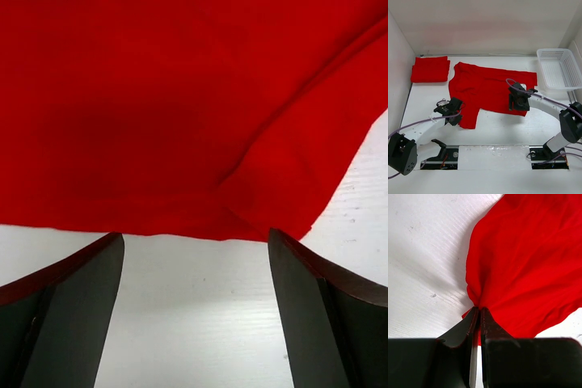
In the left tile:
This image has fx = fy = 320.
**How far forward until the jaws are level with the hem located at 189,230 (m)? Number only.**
0.022

